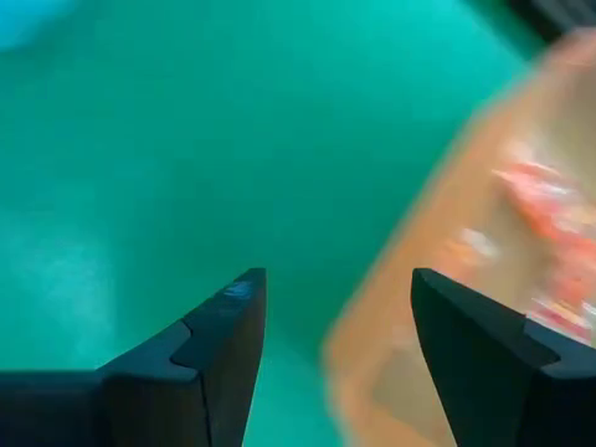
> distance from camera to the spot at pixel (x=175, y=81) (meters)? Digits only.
0.189
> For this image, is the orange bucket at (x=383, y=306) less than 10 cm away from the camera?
No
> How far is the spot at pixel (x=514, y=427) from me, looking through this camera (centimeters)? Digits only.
6.4
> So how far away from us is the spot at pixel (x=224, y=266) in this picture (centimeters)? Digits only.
18.8
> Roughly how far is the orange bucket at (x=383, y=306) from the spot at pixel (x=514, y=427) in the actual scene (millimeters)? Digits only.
135
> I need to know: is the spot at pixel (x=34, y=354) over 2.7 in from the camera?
Yes
